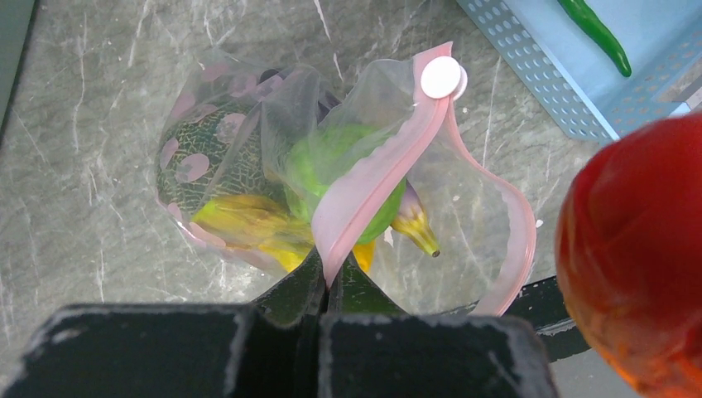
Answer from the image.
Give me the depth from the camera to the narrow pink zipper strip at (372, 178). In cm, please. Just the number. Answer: 12
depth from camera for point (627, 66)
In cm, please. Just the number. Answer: 37
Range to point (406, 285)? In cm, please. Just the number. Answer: 42
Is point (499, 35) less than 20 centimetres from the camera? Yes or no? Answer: No.
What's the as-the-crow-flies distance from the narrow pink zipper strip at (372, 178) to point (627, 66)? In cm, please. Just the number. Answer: 40
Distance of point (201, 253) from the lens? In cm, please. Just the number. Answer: 39
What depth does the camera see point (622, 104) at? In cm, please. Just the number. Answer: 36
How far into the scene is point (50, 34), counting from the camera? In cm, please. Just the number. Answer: 33
